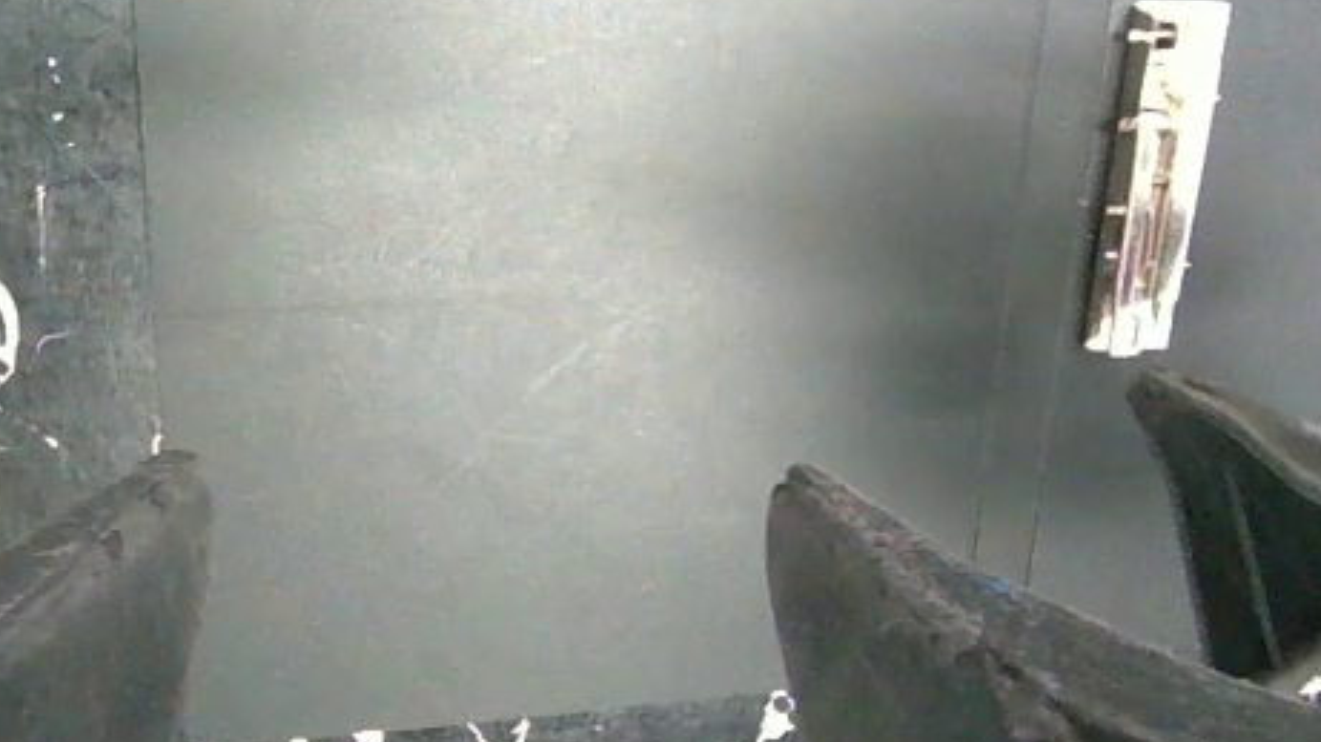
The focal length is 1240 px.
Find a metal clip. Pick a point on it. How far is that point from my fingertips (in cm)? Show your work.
Where the fingertips would meet: at (485, 483), depth: about 14.9 cm
Metal clip: at (1182, 24), depth: about 33.7 cm
Ahead = object depth - fingertip depth = 33.7 - 14.9 = 18.8 cm
Right of the fingertips: about 18.8 cm
Down from the fingertips: about -10.3 cm
Straight-line distance = sqrt(ahead^2 + right^2 + down^2) = sqrt(18.8^2 + 18.8^2 + (-10.3)^2) = 28.5 cm
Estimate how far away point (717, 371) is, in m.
0.342
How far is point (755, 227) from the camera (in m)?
0.332
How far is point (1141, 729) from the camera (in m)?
0.069
